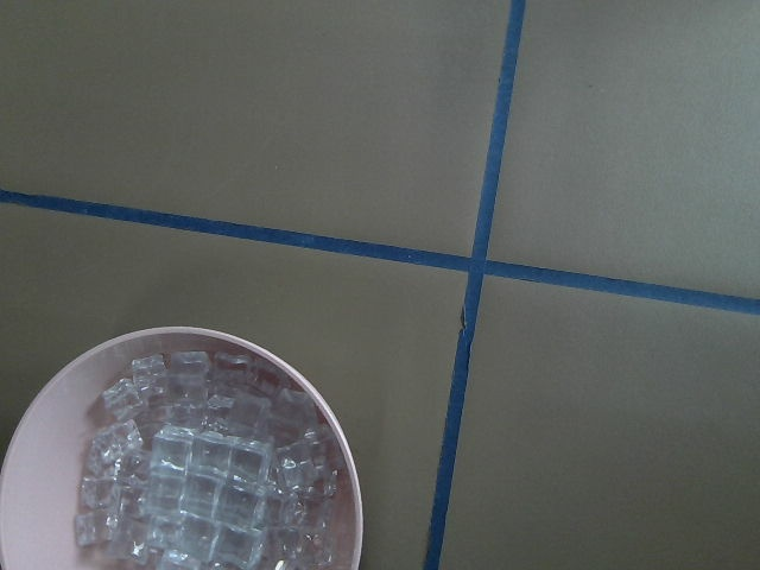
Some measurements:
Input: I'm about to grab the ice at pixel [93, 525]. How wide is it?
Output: 2.4 cm.
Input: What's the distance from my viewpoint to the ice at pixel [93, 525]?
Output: 34.1 cm.
